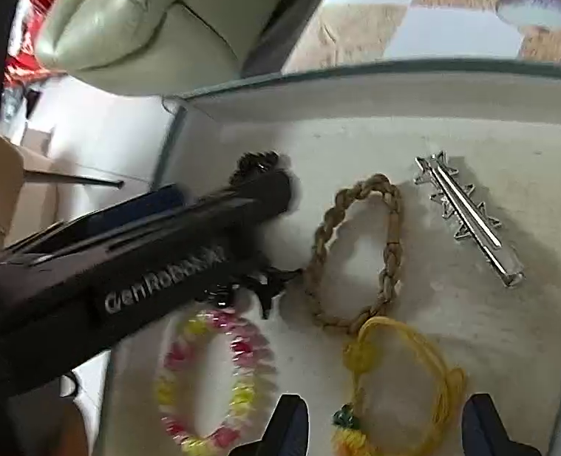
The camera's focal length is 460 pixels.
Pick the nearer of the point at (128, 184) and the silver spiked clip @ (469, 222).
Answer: The silver spiked clip @ (469, 222) is the nearer one.
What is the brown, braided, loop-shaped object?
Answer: It appears to be a braided bracelet.
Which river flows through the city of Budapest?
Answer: The Danube flows through Budapest.
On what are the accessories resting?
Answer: The white interior of a shallow box or tray
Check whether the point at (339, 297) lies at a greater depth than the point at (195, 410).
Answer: No
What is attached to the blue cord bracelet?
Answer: The cord bracelet is yellow rather than blue, and it has a yellow bead and a green ornament attached to it.
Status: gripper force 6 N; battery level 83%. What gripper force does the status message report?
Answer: The status message reports a gripper force of 6 N.
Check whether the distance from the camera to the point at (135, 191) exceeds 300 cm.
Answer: No
